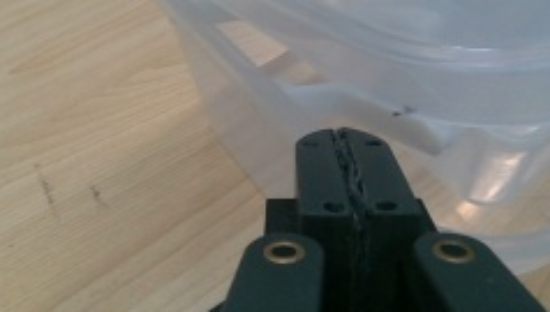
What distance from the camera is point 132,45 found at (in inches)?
12.48

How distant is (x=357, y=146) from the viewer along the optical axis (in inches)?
4.34

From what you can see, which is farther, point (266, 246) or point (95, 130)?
point (95, 130)

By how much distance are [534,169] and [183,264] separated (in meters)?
0.171

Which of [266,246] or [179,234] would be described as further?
[179,234]

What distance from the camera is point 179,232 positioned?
0.238 meters

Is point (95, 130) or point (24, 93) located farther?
point (24, 93)

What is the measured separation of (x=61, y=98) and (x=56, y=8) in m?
0.088

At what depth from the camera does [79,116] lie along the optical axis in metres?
0.287

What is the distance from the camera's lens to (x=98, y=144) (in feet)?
0.897

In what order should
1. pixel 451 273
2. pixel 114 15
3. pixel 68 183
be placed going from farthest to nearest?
pixel 114 15
pixel 68 183
pixel 451 273

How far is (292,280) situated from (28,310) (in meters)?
0.197

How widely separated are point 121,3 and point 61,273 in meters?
0.194

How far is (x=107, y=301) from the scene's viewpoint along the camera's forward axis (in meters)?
0.222

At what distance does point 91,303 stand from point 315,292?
18.5 cm

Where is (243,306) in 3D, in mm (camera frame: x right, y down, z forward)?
(-4, 19, 63)

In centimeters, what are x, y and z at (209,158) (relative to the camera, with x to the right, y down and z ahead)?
(-3.4, 0.1, 26.1)

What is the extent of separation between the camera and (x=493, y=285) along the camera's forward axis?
2.54 inches

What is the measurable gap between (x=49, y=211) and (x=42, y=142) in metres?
0.047

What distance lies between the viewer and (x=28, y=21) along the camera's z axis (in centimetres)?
34.0

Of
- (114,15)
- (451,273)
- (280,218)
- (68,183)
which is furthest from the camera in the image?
(114,15)

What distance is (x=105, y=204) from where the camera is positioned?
0.251 m

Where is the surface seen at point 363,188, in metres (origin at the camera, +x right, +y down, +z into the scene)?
(0.016, 0.006, 0.088)
